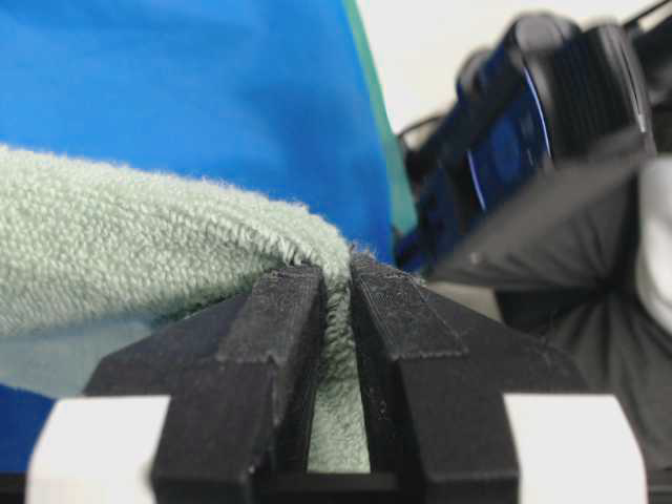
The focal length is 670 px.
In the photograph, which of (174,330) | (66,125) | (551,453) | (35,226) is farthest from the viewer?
(66,125)

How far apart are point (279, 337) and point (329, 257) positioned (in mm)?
45

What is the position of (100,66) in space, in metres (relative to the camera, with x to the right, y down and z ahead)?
(-0.107, -0.087, 0.320)

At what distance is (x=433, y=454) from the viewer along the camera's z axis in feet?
0.250

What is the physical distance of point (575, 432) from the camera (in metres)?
0.076

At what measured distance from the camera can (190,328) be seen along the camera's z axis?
10.3 cm

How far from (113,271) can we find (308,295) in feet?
0.154

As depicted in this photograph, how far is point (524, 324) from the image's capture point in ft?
1.353

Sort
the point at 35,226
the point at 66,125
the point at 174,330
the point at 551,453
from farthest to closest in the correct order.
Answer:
1. the point at 66,125
2. the point at 35,226
3. the point at 174,330
4. the point at 551,453

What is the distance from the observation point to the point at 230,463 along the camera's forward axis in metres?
0.074

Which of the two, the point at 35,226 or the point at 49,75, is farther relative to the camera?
the point at 49,75

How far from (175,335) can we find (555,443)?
5.5cm

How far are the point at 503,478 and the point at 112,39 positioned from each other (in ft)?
1.009

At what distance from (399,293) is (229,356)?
4.4 cm

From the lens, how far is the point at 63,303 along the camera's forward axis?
148 mm

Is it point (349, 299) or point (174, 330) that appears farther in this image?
point (349, 299)

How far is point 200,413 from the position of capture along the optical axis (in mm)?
83

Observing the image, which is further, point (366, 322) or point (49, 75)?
point (49, 75)

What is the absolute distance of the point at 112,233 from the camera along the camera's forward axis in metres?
0.140

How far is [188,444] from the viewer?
7.6cm

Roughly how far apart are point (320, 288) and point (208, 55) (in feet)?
0.790

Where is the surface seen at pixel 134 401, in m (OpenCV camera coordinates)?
(-0.023, 0.019, 0.081)

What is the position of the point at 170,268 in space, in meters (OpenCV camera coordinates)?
(-0.033, 0.004, 0.144)
